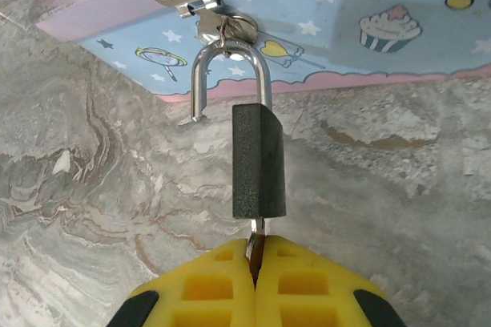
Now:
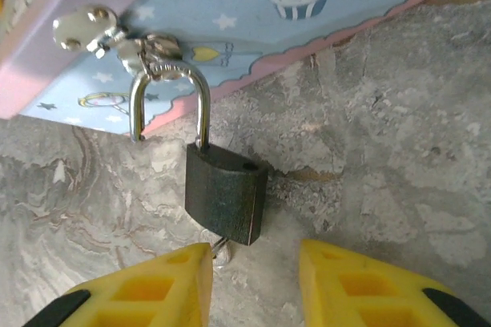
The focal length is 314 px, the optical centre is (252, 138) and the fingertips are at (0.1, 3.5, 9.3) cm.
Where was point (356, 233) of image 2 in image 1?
[459, 194]
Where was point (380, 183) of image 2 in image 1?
[482, 144]
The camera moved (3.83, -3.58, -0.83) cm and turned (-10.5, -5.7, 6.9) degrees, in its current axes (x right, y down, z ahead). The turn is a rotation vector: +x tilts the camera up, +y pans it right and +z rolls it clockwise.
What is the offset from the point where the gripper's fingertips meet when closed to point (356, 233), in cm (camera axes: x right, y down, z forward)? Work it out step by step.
In image 1: (459, 194)
Lens distortion: small
With the camera's turn undone = (459, 194) rotated by (10.5, 5.7, -6.9) degrees = (507, 109)
Disparity in x = 507 - 356 = 151 px
Pixels from centre = 507 - 252 = 255 px
Depth = (focal length · move right - pixels from centre · move ahead) / disparity = (314 · 3.83 - 255 · (-0.83)) / 151 = (1202.62 - (-211.65)) / 151 = 1414.27 / 151 = 9.4 cm
Right of the camera = (x - centre x) · depth / focal length = (356 - 252) · 9.4 / 314 = 3.1 cm
Down from the camera = (y - centre y) · depth / focal length = (233 - 138) · 9.4 / 314 = 2.8 cm
From the fingertips = (right, down, depth) - fingertips = (3.1, 2.8, 9.4) - (0.1, 3.5, 9.3) = (3.0, -0.7, 0.1) cm
Between the fingers? maybe
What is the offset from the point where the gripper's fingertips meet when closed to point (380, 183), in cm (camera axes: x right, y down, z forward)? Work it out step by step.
In image 1: (482, 144)
Lens distortion: small
With the camera's turn undone = (482, 144) rotated by (10.5, 5.7, -6.9) degrees = (535, 51)
Disparity in x = 535 - 380 = 155 px
Pixels from centre = 535 - 252 = 283 px
Depth = (focal length · move right - pixels from centre · move ahead) / disparity = (314 · 3.83 - 283 · (-0.83)) / 155 = (1202.62 - (-234.89)) / 155 = 1437.51 / 155 = 9.3 cm
Right of the camera = (x - centre x) · depth / focal length = (380 - 252) · 9.3 / 314 = 3.8 cm
Down from the camera = (y - centre y) · depth / focal length = (183 - 138) · 9.3 / 314 = 1.3 cm
From the fingertips = (right, down, depth) - fingertips = (3.8, 1.3, 9.3) - (0.1, 3.5, 9.3) = (3.7, -2.2, 0.0) cm
Between the fingers? no
